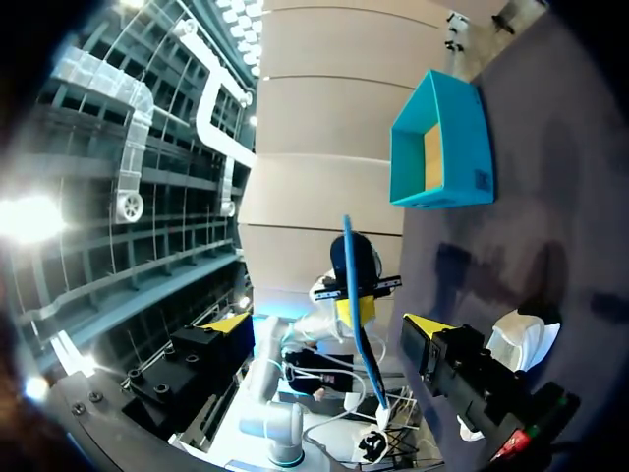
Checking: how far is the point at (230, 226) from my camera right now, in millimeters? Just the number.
6162
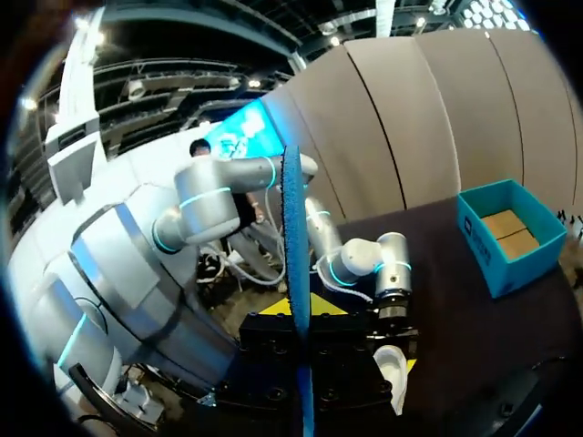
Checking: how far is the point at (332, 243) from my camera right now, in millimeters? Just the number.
553
